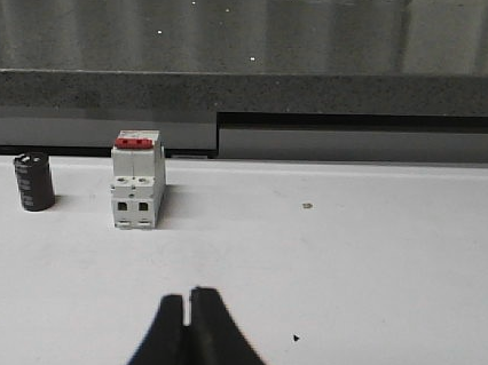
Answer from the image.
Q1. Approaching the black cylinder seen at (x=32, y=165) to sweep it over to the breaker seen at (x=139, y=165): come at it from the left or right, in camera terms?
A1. left

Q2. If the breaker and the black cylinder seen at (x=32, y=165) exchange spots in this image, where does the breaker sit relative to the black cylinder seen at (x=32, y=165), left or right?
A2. left

